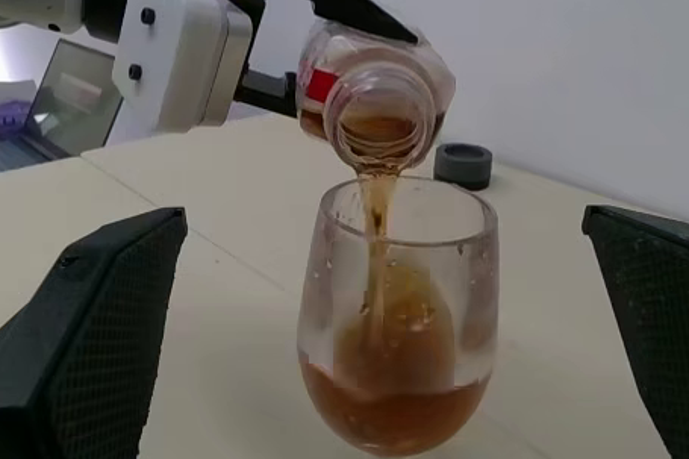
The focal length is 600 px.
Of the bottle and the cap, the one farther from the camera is the cap.
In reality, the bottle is two inches wide.
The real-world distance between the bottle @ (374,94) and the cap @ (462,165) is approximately eighteen inches.
